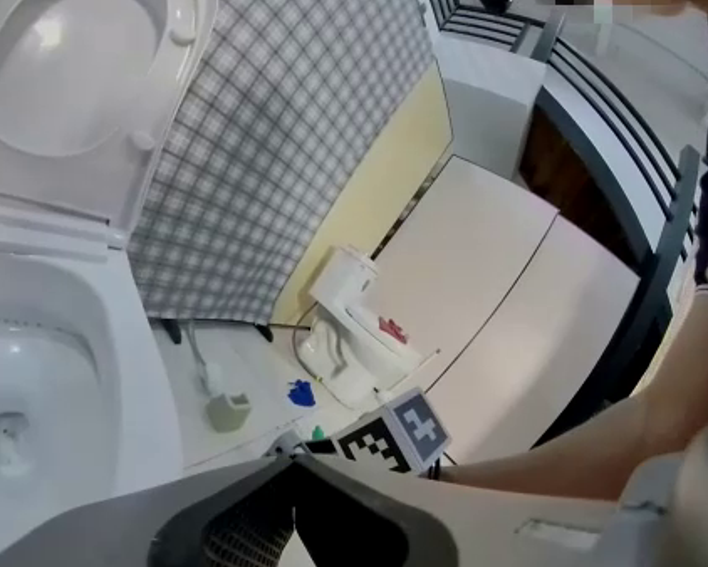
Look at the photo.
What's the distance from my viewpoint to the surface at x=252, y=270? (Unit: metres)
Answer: Roughly 1.039 m from the viewpoint.
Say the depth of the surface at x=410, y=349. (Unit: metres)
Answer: 1.206 m, roughly.
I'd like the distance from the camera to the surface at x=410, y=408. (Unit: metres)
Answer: It's 0.214 m away.
